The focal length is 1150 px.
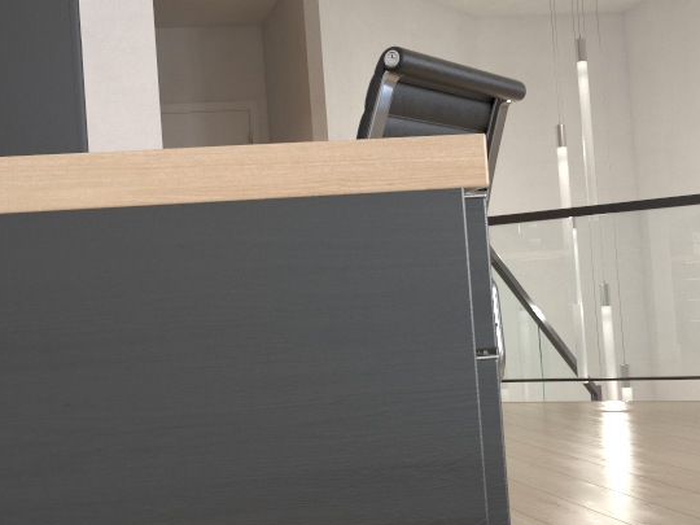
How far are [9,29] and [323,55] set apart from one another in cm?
585

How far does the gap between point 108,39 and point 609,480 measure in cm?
216

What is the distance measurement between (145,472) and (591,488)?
289 cm

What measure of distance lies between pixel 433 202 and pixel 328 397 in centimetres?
17

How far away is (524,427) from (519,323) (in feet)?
3.94

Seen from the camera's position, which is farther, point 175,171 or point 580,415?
point 580,415

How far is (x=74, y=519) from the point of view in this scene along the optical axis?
82cm

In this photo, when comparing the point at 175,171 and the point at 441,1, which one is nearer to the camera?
the point at 175,171

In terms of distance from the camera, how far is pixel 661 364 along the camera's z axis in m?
5.86

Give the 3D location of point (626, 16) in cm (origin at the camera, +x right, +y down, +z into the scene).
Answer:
(216, -193, 926)

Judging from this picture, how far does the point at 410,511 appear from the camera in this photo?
88cm

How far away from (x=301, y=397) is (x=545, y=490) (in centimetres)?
280

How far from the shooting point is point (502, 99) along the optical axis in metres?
2.05

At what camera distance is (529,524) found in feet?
10.0

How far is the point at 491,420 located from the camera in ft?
2.98

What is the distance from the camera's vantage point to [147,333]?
84 centimetres

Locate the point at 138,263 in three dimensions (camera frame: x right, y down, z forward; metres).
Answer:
(-0.16, 0.00, 0.84)

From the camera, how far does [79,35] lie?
53.8 inches

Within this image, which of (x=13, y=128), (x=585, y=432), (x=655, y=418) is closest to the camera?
(x=13, y=128)

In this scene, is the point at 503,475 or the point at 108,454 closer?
the point at 108,454

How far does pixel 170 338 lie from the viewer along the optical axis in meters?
0.84

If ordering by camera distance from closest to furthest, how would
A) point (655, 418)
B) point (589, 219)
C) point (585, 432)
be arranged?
1. point (585, 432)
2. point (655, 418)
3. point (589, 219)

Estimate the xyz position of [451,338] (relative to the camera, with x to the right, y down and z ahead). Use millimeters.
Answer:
(78, 59, 897)
